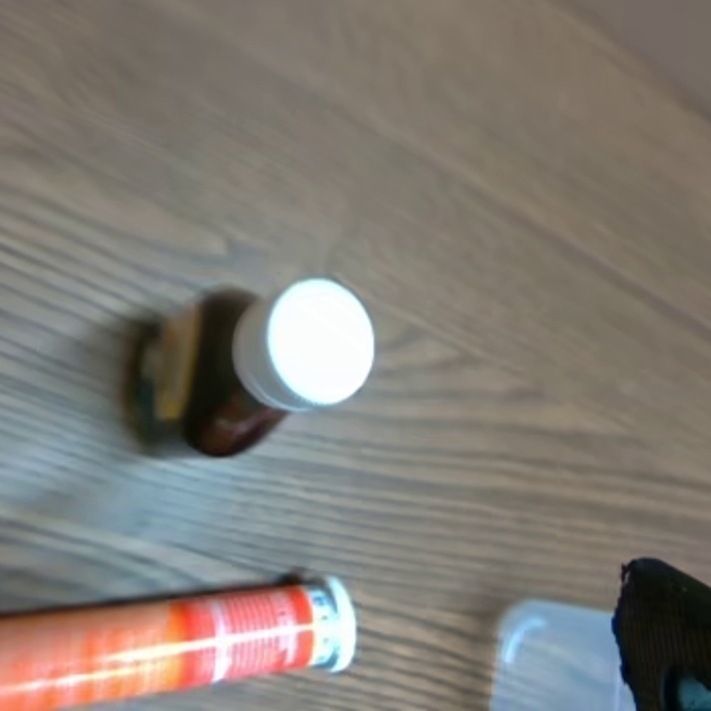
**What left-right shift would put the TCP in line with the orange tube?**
0.070 meters to the left

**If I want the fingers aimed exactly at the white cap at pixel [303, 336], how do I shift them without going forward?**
0.001 meters to the right, 0.008 meters up

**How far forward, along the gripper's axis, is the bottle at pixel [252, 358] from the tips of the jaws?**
0.067 meters

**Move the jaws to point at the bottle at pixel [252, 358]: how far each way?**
0.010 meters to the left, 0.002 meters up

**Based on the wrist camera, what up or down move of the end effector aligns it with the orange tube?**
0.097 meters down

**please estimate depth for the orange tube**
0.196 meters

